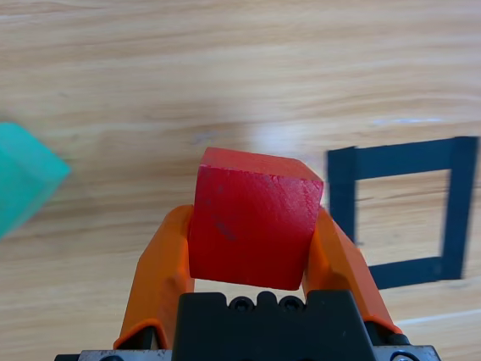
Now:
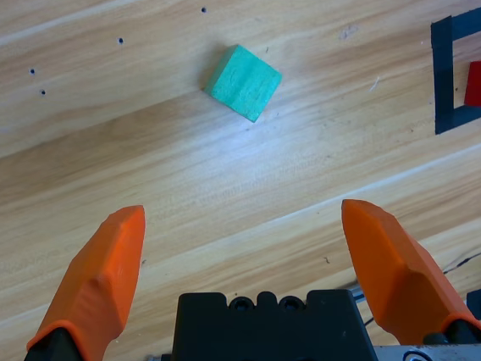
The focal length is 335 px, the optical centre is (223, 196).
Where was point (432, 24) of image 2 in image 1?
[329, 152]
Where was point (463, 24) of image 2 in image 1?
[374, 161]
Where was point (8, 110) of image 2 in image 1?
out of view
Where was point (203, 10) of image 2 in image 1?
out of view
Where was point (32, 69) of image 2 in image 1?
out of view
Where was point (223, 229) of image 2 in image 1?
out of view
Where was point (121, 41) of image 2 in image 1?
out of view
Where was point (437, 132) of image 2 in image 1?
hidden
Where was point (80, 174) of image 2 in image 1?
out of view
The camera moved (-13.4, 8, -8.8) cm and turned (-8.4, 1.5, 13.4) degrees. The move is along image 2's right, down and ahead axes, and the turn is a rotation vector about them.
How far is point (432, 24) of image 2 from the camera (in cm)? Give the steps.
In image 1: (329, 152)
Lens distortion: small
With the camera's turn undone = (329, 152) rotated by (8.4, -1.5, -13.4) degrees = (304, 78)
Parallax in x = 304 - 432 = -128 px
Pixels from centre = 304 - 223 = 81 px
Depth = (focal length * move right - pixels from centre * move ahead) / parallax = (335 * (-13.4) - 81 * (-8.8)) / (-128) = (-4489 - (-712.8)) / (-128) = -3776.2 / (-128) = 29.5 cm
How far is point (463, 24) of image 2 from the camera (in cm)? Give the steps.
In image 1: (374, 161)
Lens distortion: small
With the camera's turn undone = (374, 161) rotated by (8.4, -1.5, -13.4) degrees = (350, 77)
Parallax in x = 350 - 463 = -113 px
Pixels from centre = 350 - 223 = 127 px
Depth = (focal length * move right - pixels from centre * move ahead) / parallax = (335 * (-13.4) - 127 * (-8.8)) / (-113) = (-4489 - (-1117.6)) / (-113) = -3371.4 / (-113) = 29.8 cm
